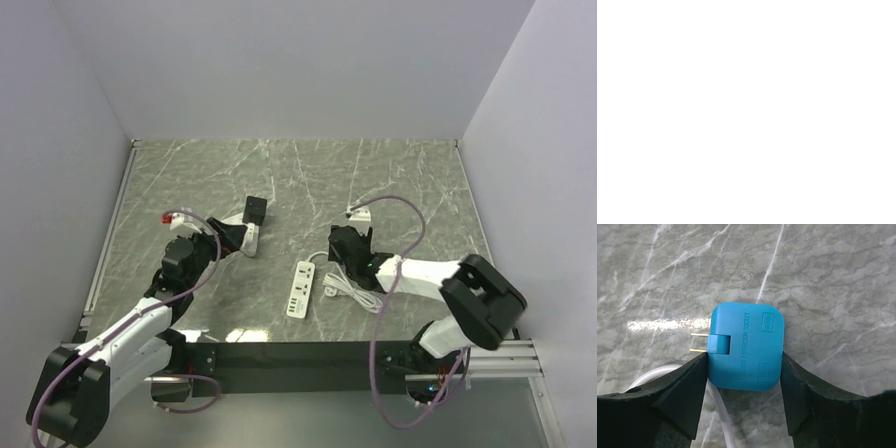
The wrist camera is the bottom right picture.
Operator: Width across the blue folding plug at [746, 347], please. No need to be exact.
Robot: 6cm
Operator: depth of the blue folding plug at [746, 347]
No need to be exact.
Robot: 14cm
